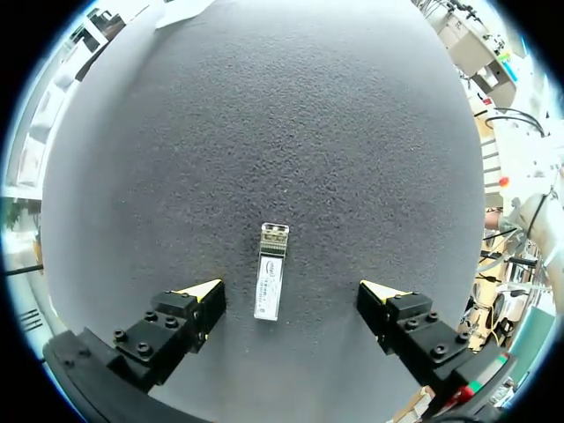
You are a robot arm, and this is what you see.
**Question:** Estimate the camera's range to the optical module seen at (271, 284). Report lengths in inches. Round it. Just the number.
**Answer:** 4

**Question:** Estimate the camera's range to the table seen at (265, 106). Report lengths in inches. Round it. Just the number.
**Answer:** 4

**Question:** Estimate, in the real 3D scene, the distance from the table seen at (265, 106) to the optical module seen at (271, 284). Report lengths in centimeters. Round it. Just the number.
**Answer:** 11

